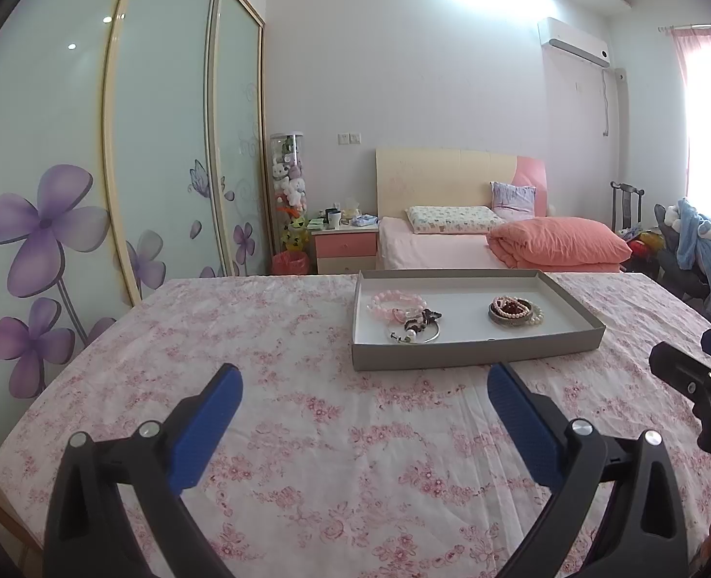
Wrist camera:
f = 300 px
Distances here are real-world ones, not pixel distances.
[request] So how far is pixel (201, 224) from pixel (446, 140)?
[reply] roughly 185.0 cm
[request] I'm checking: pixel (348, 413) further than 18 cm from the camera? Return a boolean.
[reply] true
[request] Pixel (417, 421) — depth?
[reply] roughly 24.2 cm
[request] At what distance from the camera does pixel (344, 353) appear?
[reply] roughly 34.0 cm
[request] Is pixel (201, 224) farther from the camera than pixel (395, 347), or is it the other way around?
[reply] pixel (201, 224)
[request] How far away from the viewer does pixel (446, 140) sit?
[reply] roughly 205.7 cm
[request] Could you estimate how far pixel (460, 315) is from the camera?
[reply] roughly 39.9 cm
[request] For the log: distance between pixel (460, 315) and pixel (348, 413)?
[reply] roughly 22.4 cm
